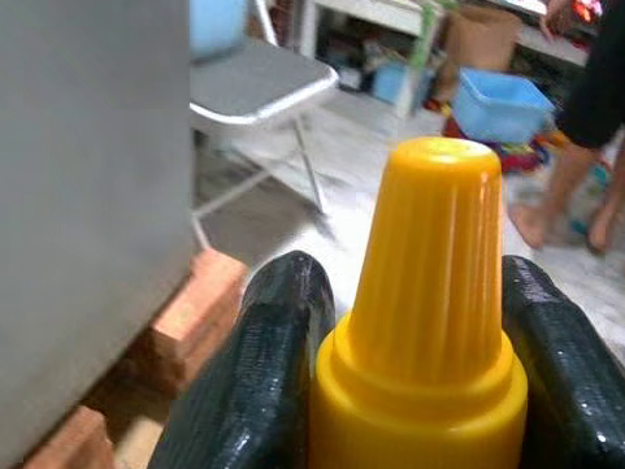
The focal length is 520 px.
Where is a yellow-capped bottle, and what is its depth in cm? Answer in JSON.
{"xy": [413, 372], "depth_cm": 6.1}
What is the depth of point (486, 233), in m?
0.062
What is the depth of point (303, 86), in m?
1.024
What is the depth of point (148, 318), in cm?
78.1
